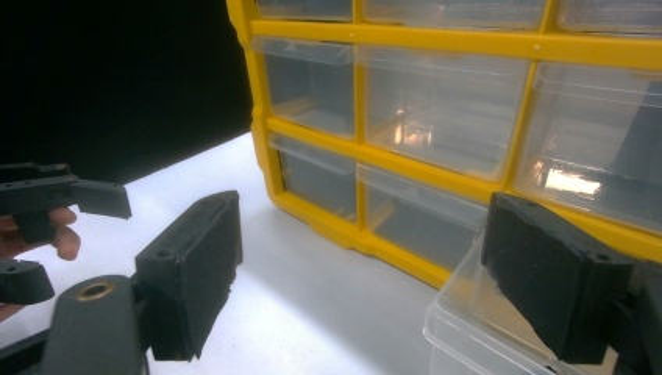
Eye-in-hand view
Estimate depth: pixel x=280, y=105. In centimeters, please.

approximately 34.8 cm

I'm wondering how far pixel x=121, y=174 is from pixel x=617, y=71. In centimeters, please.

approximately 57.0 cm

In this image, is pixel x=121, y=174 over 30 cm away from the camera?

yep

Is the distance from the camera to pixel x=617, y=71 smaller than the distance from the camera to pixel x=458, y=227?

yep

